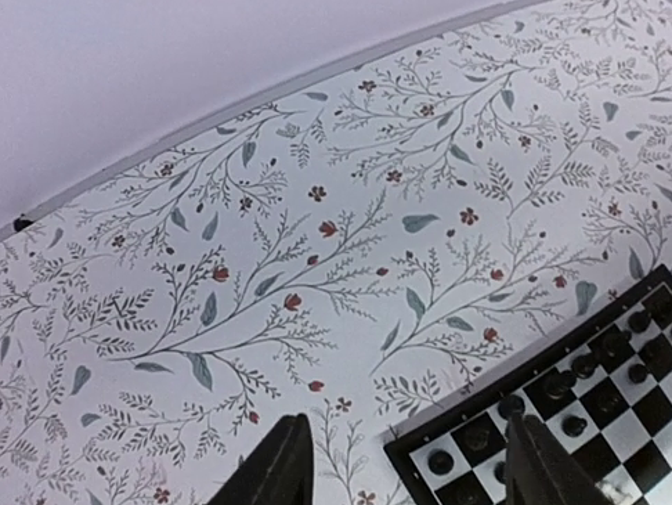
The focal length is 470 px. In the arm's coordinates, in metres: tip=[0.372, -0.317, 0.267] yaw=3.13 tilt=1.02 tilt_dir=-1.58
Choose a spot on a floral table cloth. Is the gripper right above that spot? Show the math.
Floral table cloth: at (339, 253)
Where the gripper would land: (410, 459)
Offset right in the image ~ -0.062 m
Offset up in the image ~ 0.172 m
Image right, in the arm's axes = (cos(yaw), sin(yaw)) = (cos(3.13), sin(3.13)) = (-1.000, 0.012)
Image up, in the arm's axes = (-sin(yaw), cos(yaw)) = (-0.012, -1.000)
Move = offset right * image right + offset up * image up = -0.062 * (-1.000, 0.012) + 0.172 * (-0.012, -1.000) = (0.060, -0.173) m
Goal = tip + move = (0.372, -0.317) + (0.060, -0.173) = (0.432, -0.490) m
Length of the move = sqrt(0.060**2 + (-0.173)**2) = 0.183 m
Lined up (within 0.02 m)? 0.183 >= 0.02, so no
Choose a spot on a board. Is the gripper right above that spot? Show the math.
Board: at (638, 436)
Where the gripper would land: (410, 459)
Offset right in the image ~ 0.172 m
Offset up in the image ~ 0.004 m
Image right, in the arm's axes = (cos(yaw), sin(yaw)) = (cos(3.13), sin(3.13)) = (-1.000, 0.012)
Image up, in the arm's axes = (-sin(yaw), cos(yaw)) = (-0.012, -1.000)
Move = offset right * image right + offset up * image up = 0.172 * (-1.000, 0.012) + 0.004 * (-0.012, -1.000) = (-0.172, -0.002) m
Goal = tip + move = (0.372, -0.317) + (-0.172, -0.002) = (0.200, -0.319) m
Length of the move = sqrt((-0.172)**2 + (-0.002)**2) = 0.172 m
Lined up (within 0.02 m)? 0.172 >= 0.02, so no
